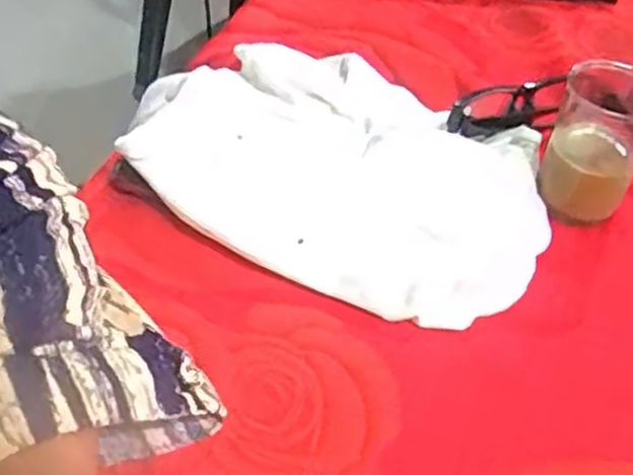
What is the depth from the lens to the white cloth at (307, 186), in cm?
42.4
